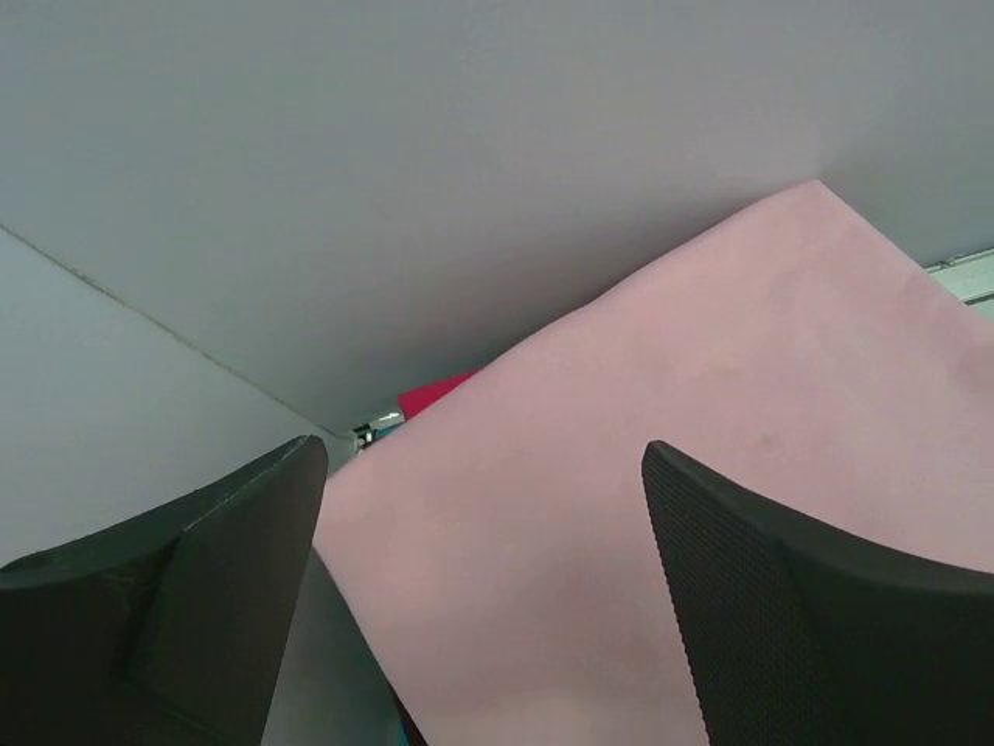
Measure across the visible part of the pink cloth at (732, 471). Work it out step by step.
Actual size ≈ 23.8 cm
Endpoints: (391, 678), (983, 319)
Size in pixels = √((983 - 391)² + (678 - 319)²) = 692 px
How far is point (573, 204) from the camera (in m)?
0.229
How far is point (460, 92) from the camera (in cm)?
17.7
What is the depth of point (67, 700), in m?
0.063
